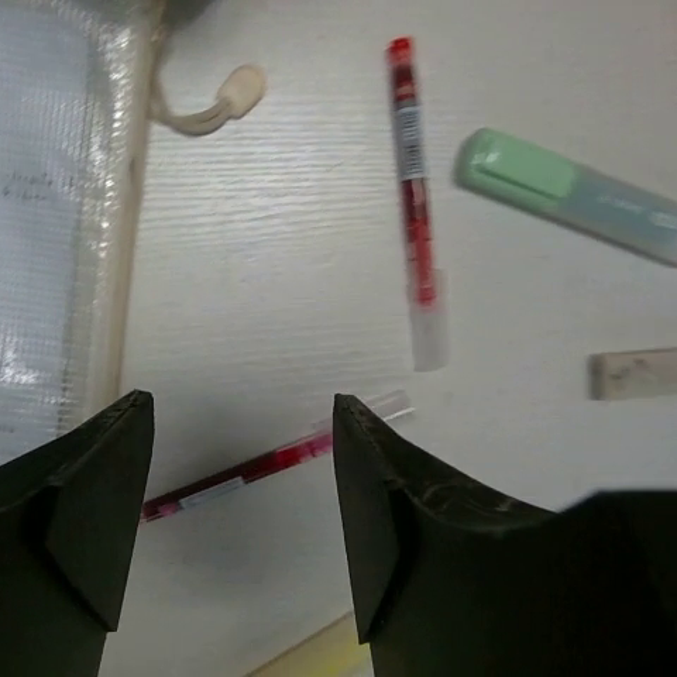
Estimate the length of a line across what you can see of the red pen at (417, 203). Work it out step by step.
True size ≈ 14.4 cm
Edge pixels: (403, 37), (431, 370)
Size in pixels = sqrt((431 - 403)^2 + (370 - 37)^2) = 334 px
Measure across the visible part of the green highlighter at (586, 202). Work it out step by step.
True size ≈ 2.5 cm
Edge pixels: (576, 229), (598, 173)
Size in pixels = sqrt((598 - 576)^2 + (229 - 173)^2) = 60 px
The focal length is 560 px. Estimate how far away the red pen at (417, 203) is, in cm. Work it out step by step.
Distance = focal length * true size / size in pixels = 560 * 14.4 / 334 = 24.1 cm
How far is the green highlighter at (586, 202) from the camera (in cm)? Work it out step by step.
Distance = focal length * true size / size in pixels = 560 * 2.5 / 60 = 23.3 cm
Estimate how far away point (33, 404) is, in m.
0.246
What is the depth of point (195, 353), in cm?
24.7
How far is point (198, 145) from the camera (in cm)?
23.7
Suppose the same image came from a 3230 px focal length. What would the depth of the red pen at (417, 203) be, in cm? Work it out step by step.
Distance = focal length * true size / size in pixels = 3230 * 14.4 / 334 = 139.3 cm
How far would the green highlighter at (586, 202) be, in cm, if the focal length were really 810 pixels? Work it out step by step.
Distance = focal length * true size / size in pixels = 810 * 2.5 / 60 = 33.8 cm
